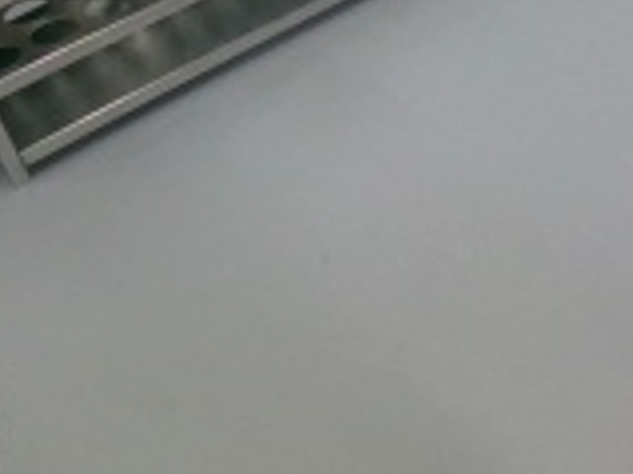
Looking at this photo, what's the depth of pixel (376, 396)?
24.4 cm.
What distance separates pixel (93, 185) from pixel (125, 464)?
13.2 cm.
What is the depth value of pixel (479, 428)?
23.0 cm.
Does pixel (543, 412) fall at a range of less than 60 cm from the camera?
Yes.
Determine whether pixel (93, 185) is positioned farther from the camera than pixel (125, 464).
Yes.
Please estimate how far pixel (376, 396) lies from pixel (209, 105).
16.8 cm.
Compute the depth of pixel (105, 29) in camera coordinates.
33.5 cm.
